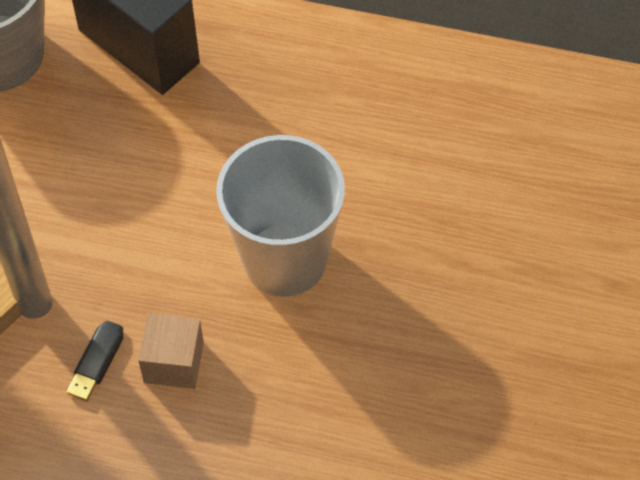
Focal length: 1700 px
Camera distance of the cup at pixel <281, 207>? No need to be exact.
Answer:
979 millimetres
How far is the cube at pixel <171, 350> from where the picture was taken? No need to be exact.
Answer:
924 millimetres
What depth does the camera see the surface at <34, 64> at? No need to be exact.
Answer:
1042 millimetres
I'd like the distance from the camera to the plug at pixel <96, 360>. No need to be exact.
Answer:
946 millimetres
